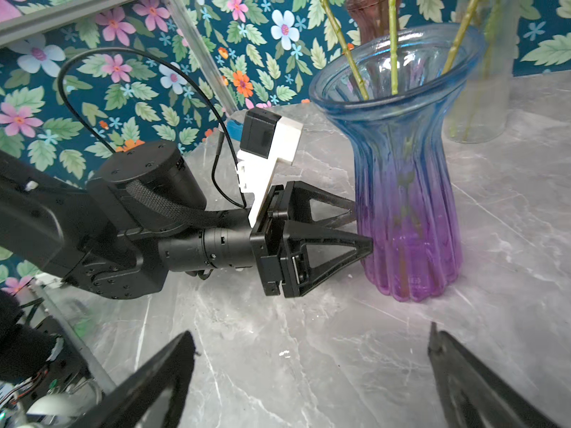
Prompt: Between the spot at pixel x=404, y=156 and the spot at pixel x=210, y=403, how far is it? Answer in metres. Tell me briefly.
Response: Close to 0.308 m.

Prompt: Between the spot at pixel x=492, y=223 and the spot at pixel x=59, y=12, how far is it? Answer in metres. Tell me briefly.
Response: Close to 0.933 m.

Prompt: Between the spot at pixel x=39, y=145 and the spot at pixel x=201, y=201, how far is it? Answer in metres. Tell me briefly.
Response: Close to 0.644 m.

